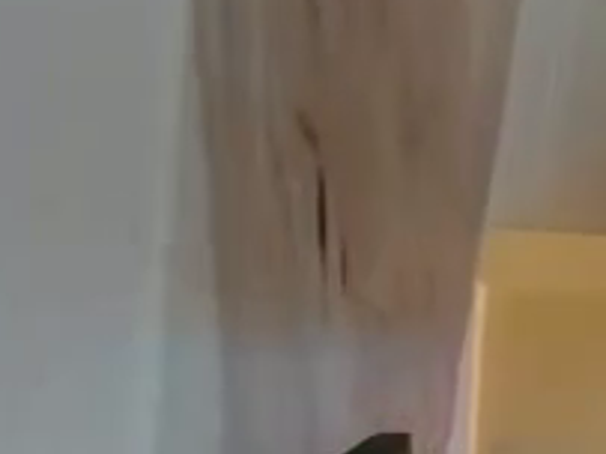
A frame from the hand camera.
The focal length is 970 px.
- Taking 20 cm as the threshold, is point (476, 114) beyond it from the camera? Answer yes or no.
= no
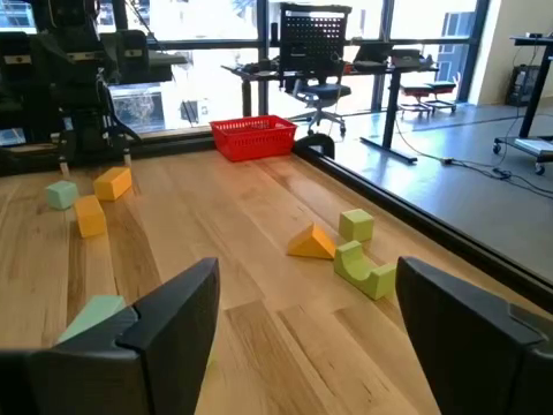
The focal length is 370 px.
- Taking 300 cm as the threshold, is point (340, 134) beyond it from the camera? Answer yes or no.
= yes
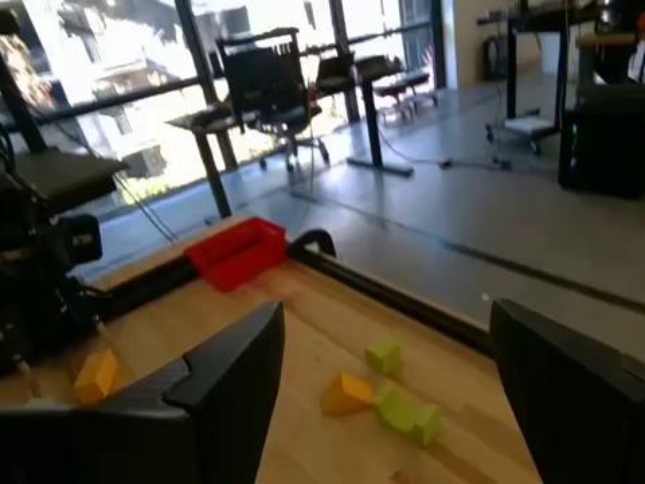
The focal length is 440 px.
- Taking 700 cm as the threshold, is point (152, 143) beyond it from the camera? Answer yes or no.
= no
